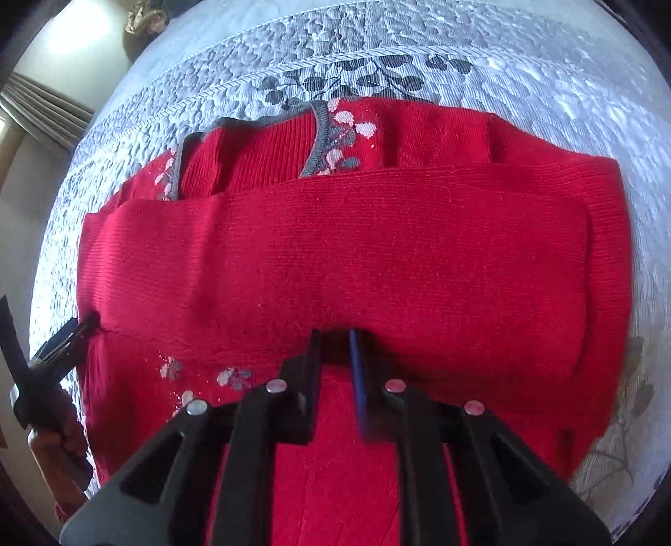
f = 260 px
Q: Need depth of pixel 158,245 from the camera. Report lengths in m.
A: 0.152
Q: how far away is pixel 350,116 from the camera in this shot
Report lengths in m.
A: 0.140
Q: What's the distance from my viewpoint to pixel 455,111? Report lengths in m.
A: 0.122
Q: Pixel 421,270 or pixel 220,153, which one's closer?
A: pixel 421,270
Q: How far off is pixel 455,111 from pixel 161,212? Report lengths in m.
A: 0.220
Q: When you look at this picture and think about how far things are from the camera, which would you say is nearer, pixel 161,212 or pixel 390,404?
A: pixel 390,404
